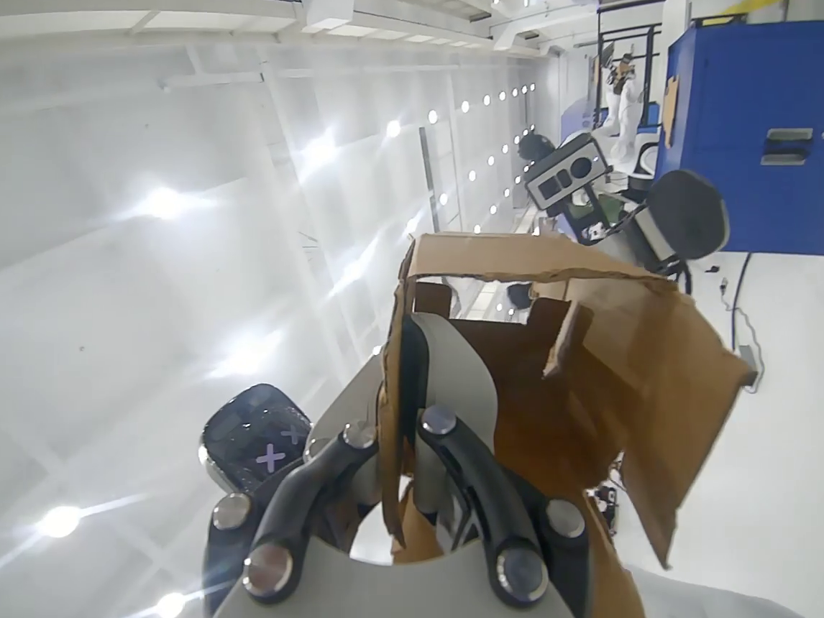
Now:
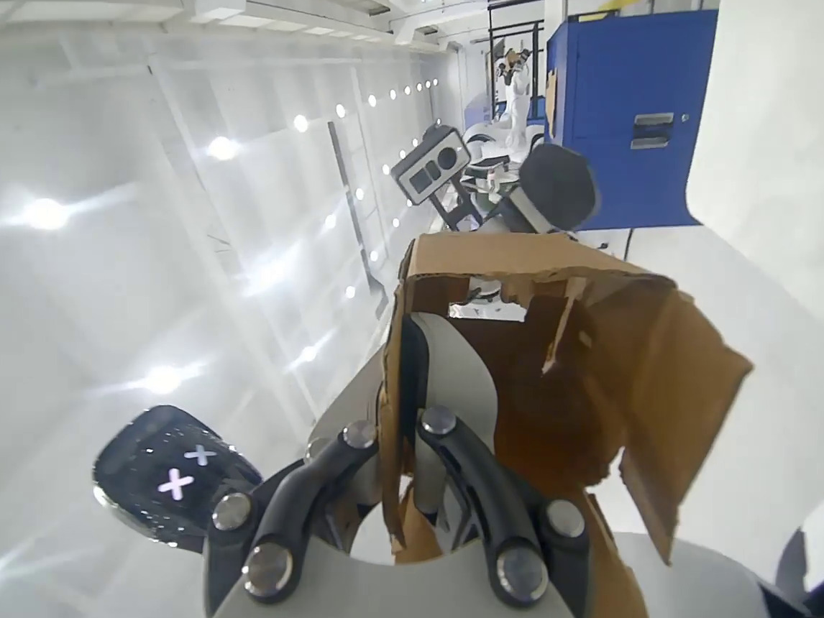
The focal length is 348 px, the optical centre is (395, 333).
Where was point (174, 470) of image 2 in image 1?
[270, 445]
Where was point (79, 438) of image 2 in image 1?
[170, 403]
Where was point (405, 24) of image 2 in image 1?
[506, 29]
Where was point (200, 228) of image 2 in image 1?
[292, 225]
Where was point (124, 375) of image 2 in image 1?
[215, 354]
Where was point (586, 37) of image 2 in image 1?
[714, 42]
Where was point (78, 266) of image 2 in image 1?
[186, 252]
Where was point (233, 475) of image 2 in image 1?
hidden
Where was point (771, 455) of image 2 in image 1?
out of view
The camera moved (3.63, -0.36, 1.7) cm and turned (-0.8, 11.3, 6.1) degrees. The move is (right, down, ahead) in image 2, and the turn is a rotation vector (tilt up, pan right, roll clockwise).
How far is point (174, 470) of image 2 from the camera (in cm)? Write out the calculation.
Match in image 1: (270, 445)
Lens distortion: too large to triangulate
Depth ≈ 45.5 cm
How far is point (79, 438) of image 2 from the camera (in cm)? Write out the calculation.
Match in image 1: (170, 403)
Lens distortion: too large to triangulate
Depth ≈ 267.8 cm
